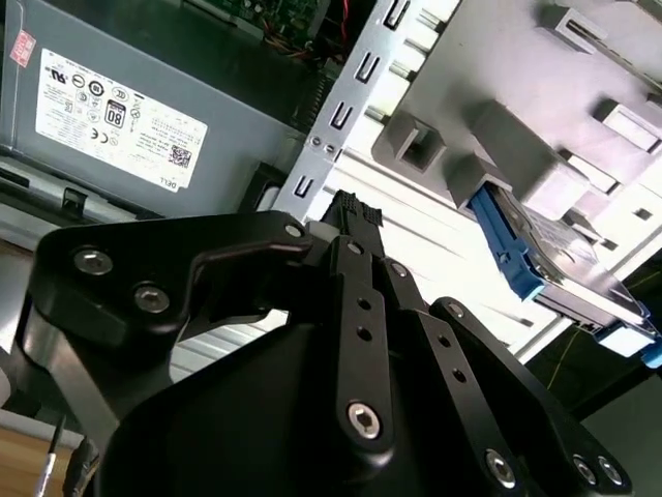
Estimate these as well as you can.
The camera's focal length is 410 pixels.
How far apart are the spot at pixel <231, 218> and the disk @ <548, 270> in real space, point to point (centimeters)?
21.3

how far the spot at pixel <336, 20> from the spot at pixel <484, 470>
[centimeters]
30.1

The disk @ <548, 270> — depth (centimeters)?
24.6

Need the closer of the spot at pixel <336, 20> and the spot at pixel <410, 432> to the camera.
spot at pixel <410, 432>

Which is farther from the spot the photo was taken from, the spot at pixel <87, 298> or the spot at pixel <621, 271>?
spot at pixel <621, 271>

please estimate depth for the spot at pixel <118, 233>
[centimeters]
8.0

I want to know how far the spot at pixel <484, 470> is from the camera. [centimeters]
6.3

